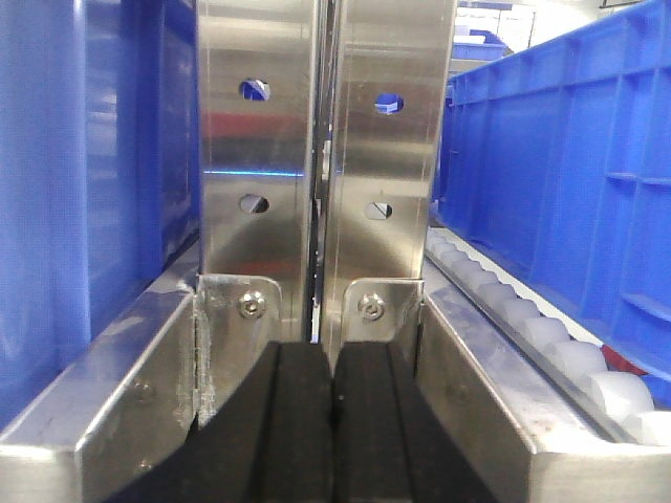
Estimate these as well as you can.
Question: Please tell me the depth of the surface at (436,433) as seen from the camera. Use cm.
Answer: 7.8 cm

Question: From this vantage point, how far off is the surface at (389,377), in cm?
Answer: 9.2 cm

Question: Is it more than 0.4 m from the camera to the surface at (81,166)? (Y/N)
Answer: N

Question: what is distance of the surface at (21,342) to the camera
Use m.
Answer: 0.183 m

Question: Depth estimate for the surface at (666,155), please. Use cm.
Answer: 20.6 cm

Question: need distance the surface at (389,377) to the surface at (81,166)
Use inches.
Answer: 5.5 in

